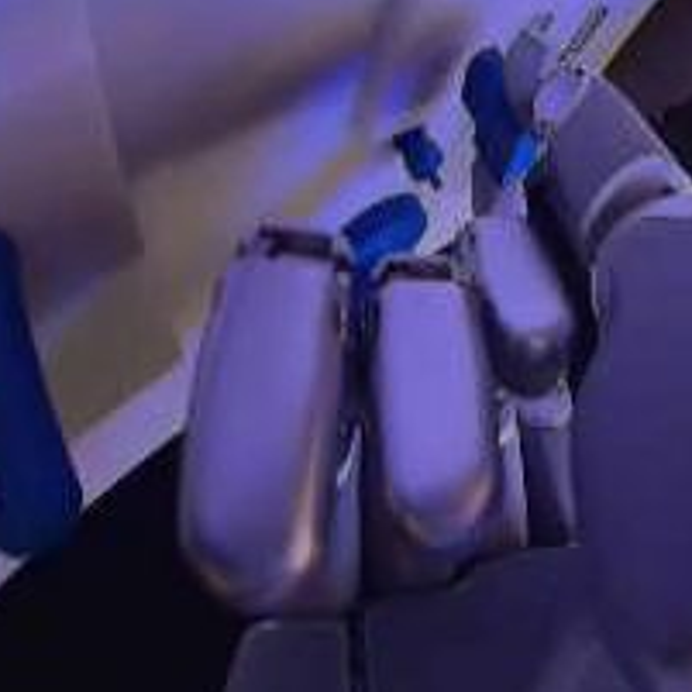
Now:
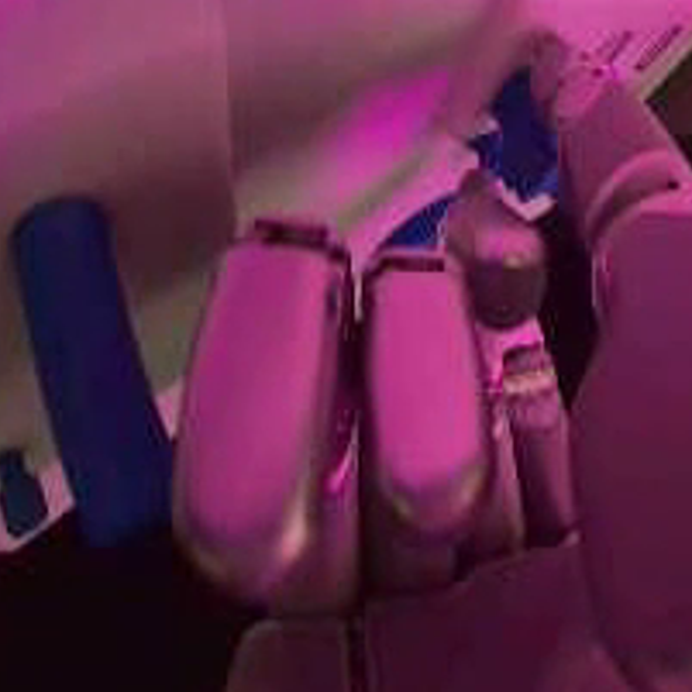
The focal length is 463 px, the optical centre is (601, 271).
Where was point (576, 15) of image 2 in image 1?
[489, 3]
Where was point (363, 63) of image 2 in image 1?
[261, 70]
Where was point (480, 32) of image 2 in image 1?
[382, 28]
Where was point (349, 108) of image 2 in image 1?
[255, 116]
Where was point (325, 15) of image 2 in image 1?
[212, 26]
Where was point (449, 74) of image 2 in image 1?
[357, 73]
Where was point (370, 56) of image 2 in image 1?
[267, 63]
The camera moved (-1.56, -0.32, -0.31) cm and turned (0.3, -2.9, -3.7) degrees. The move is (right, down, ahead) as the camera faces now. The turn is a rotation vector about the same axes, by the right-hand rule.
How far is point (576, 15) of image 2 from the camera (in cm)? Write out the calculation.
In image 1: (489, 3)
Lens distortion: too large to triangulate
Depth ≈ 12.3 cm
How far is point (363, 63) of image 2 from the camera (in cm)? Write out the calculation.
In image 1: (261, 70)
Lens distortion: too large to triangulate
Depth ≈ 8.5 cm
